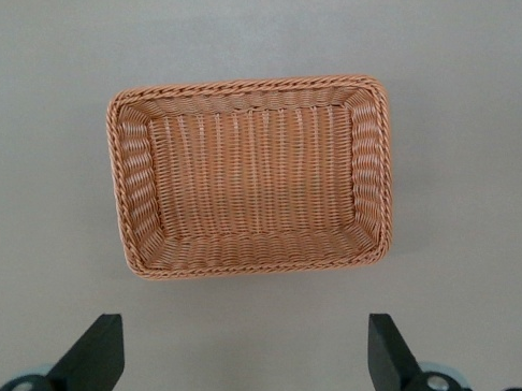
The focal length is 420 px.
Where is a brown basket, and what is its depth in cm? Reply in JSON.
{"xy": [244, 176], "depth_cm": 57.4}
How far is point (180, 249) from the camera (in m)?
0.569
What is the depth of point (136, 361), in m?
0.610
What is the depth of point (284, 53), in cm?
55.1
